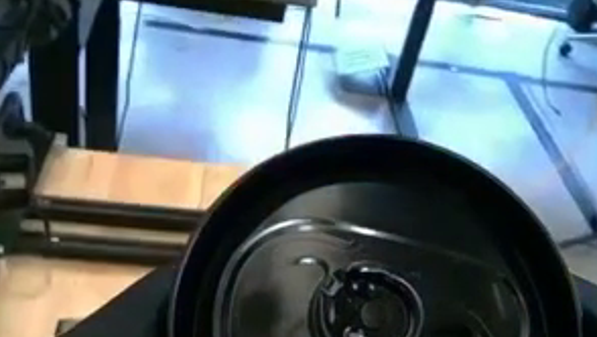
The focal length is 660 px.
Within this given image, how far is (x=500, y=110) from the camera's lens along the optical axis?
116.60 inches

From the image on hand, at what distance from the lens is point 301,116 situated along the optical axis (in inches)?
103.19

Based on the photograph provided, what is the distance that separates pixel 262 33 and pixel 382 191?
10.196 ft

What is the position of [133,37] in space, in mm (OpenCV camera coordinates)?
(-708, -561, 2841)

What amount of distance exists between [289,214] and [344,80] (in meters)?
2.844

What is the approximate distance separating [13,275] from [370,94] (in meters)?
2.320

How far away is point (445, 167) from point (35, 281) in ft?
2.056

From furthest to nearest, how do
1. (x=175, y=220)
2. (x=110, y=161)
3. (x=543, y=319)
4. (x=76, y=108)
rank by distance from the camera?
(x=76, y=108)
(x=110, y=161)
(x=175, y=220)
(x=543, y=319)

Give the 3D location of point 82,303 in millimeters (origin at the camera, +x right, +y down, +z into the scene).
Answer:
(-208, 130, 633)

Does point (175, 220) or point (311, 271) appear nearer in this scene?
point (311, 271)

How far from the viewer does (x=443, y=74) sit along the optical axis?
3148mm

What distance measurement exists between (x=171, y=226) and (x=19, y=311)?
176mm

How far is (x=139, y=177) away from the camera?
31.34 inches

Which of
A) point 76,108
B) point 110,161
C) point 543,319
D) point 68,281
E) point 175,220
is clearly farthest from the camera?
point 76,108

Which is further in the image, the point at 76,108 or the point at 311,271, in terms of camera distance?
the point at 76,108

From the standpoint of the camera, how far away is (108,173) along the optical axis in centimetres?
79.3

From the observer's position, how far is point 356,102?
2779 millimetres

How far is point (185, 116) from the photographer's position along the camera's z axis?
2.479 metres

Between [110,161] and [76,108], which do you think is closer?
[110,161]

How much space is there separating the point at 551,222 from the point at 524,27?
72.95 inches

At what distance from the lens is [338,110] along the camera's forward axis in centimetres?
269.3

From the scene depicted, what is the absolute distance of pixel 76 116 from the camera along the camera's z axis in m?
1.071

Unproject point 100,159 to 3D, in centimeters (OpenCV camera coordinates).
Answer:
(-24.3, -1.1, 81.2)
